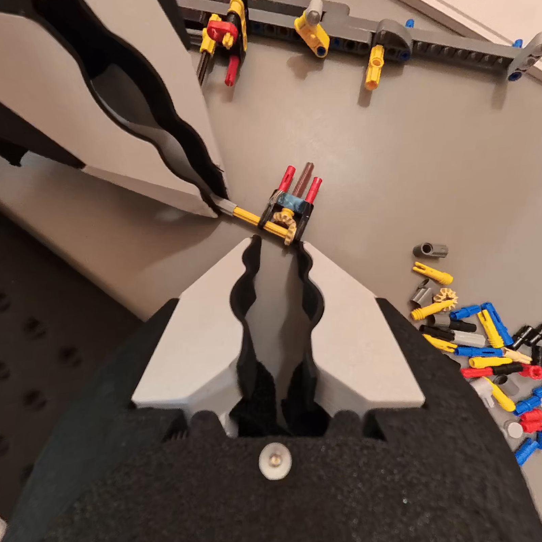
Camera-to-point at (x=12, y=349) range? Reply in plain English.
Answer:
The depth is 13.1 cm.
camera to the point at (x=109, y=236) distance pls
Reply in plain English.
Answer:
15.6 cm from the camera.
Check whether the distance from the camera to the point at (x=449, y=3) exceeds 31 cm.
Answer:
No
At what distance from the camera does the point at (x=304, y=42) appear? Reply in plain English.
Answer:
Roughly 16.4 cm from the viewpoint.
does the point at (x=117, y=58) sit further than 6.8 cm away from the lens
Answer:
Yes
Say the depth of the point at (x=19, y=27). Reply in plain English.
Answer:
I'd say 7.8 cm.
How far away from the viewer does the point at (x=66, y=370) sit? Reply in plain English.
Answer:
About 13.0 cm from the camera.
